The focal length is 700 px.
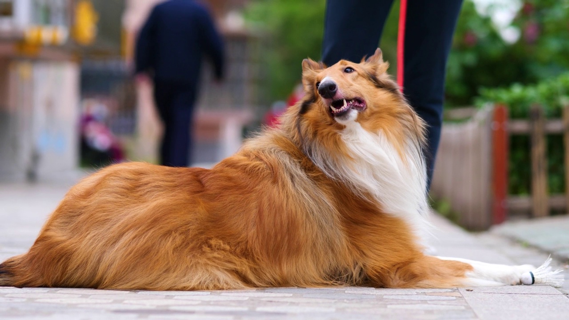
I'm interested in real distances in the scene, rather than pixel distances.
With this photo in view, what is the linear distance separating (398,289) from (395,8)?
20.4 metres

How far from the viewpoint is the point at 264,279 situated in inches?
124

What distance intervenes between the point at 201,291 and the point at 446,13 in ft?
7.31

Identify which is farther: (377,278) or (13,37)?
(13,37)

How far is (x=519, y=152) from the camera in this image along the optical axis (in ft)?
24.7

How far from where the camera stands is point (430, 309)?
106 inches

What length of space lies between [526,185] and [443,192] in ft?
8.10

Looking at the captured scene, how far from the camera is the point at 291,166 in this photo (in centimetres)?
336

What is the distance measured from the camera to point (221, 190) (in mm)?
3158

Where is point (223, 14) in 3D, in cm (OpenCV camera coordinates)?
(-244, -581, 2802)

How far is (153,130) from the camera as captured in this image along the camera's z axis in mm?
25156

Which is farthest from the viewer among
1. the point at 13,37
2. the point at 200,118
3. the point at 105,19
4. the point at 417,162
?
the point at 200,118

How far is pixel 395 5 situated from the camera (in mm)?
21969

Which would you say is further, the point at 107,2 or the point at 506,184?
the point at 107,2

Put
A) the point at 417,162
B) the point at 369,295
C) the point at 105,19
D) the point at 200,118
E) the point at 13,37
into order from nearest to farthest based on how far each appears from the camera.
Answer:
the point at 369,295 < the point at 417,162 < the point at 13,37 < the point at 105,19 < the point at 200,118

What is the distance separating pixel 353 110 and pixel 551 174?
482 cm

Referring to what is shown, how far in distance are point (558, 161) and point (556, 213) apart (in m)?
0.55

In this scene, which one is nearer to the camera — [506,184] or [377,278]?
[377,278]

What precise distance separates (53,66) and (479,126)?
10.8 meters

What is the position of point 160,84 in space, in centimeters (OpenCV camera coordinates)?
(-146, -89, 823)

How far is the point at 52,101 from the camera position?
49.5 ft

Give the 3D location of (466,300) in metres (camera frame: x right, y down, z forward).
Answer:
(0.76, 0.59, 2.93)

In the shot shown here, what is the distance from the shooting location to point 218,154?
27.2m
